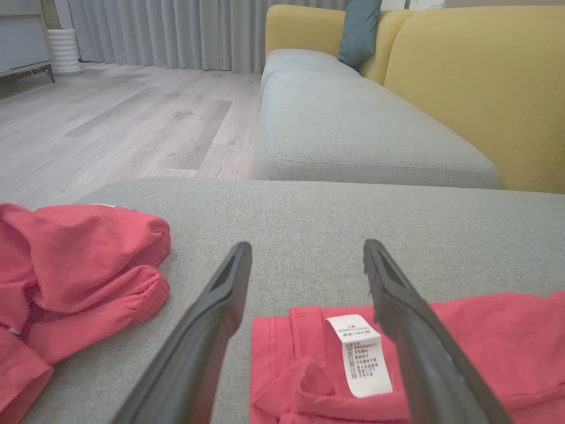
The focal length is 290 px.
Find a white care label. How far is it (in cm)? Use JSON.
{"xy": [367, 376], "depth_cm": 16.8}
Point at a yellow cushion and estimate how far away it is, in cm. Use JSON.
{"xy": [550, 80], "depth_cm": 57.8}
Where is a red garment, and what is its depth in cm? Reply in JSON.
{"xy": [53, 280], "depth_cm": 16.4}
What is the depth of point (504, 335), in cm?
20.9
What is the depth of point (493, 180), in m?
0.655
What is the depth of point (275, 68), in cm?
153.9
